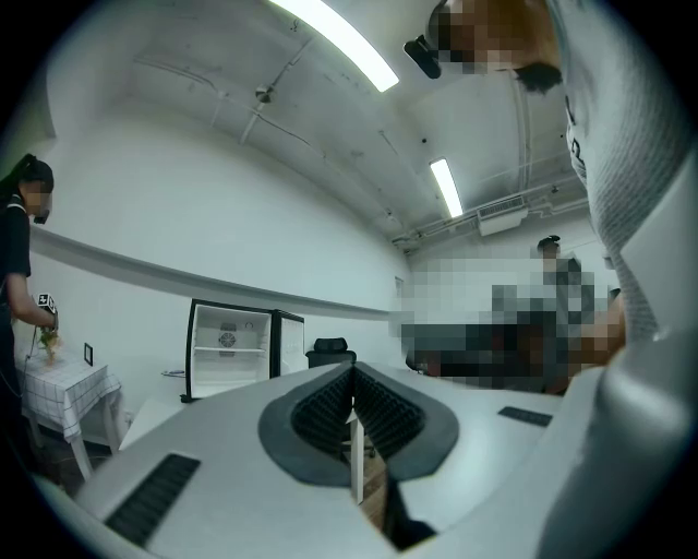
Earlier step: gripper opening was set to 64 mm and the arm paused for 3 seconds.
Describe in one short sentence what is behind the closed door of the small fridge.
The fridge door is not closed; it is open, showing a mostly empty white interior.
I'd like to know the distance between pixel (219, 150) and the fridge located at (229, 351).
201.9 cm.
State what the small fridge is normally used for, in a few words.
Keeping food and drinks cold
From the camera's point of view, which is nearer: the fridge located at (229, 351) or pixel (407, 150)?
The fridge located at (229, 351).
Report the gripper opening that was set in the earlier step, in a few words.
64 mm
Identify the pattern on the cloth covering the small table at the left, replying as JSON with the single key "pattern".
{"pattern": "checked"}
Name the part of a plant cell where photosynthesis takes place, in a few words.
The chloroplast
